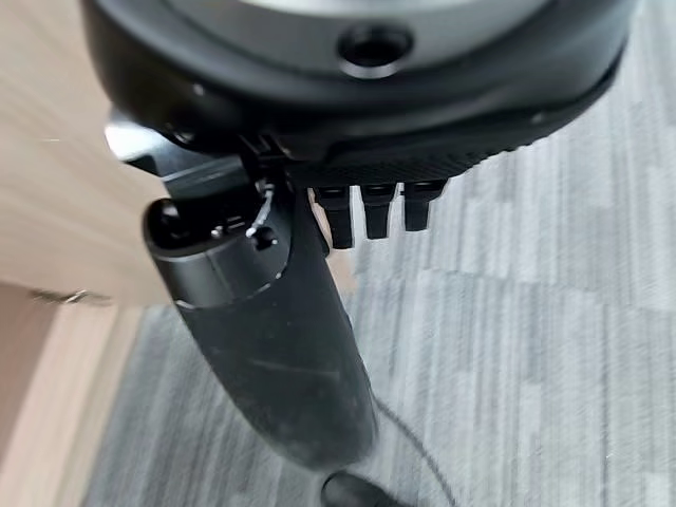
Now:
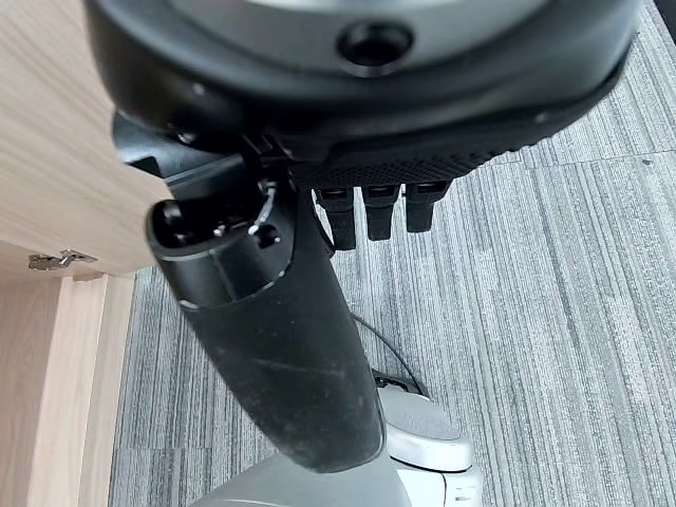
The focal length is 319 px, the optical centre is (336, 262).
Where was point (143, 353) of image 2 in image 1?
[137, 396]
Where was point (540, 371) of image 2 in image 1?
out of view
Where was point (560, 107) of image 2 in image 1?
on the gripper
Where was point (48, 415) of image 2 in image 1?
[18, 454]
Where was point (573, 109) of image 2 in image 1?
on the gripper
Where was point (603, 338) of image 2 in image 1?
out of view
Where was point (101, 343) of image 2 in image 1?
[93, 385]
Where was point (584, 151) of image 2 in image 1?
[666, 304]
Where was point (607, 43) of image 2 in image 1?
on the gripper
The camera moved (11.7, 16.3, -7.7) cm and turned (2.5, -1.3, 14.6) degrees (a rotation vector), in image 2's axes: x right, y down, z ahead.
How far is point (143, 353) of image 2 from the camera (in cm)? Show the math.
Match in image 1: (137, 396)
Lens distortion: small
Without the rotation = (137, 396) rotated by (-2.5, 1.3, -14.6) degrees = (185, 457)
Parallax in y = 457 − 353 = 104 px
Pixels from centre = 457 − 262 = 195 px
Depth = (focal length × move down − pixels from centre × move ahead) / parallax = (319 × 16.3 − 195 × (-7.7)) / 104 = (5199.7 − (-1501.5)) / 104 = 6701.2 / 104 = 64.4 cm
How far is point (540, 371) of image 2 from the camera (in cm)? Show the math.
Match in image 1: out of view, so can't triangulate
Depth by eye ≈ 52.7 cm
